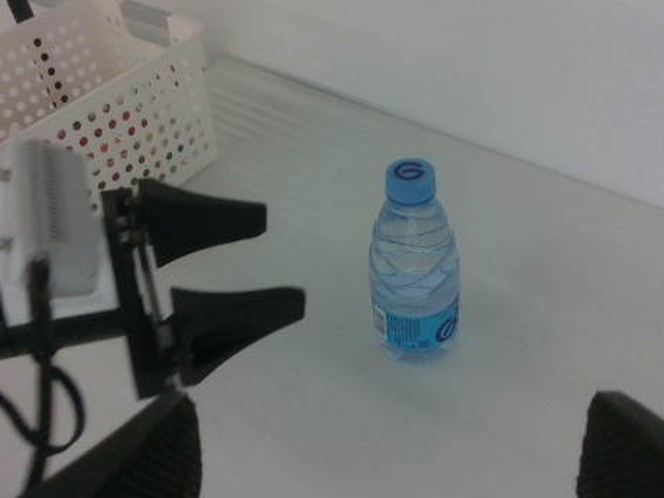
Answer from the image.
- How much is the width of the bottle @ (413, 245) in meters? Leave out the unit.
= 0.060
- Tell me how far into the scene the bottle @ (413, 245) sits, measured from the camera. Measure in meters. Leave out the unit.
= 0.428
